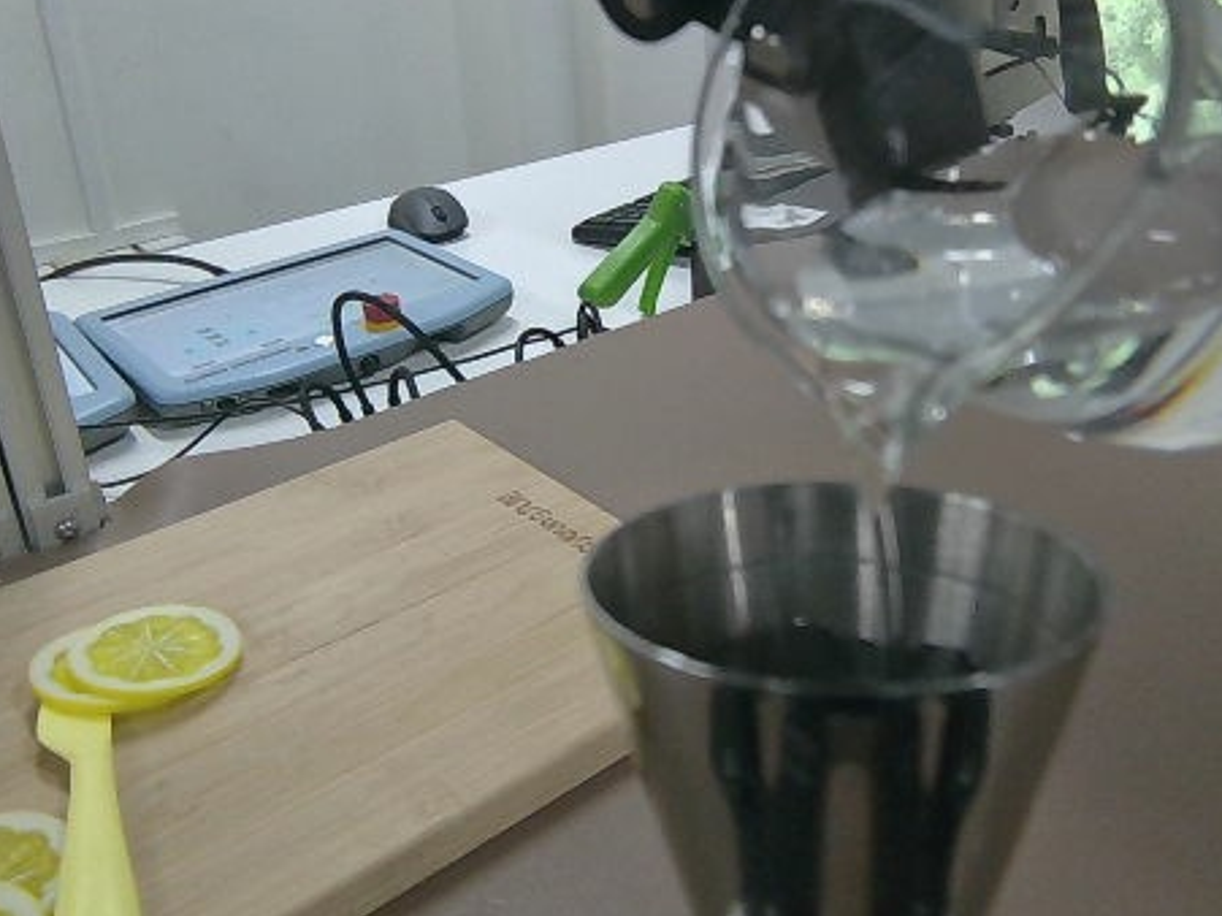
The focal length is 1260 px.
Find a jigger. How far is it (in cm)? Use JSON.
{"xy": [844, 708], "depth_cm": 10.7}
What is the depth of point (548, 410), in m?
0.680
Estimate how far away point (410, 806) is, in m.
0.390
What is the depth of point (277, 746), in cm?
41.7
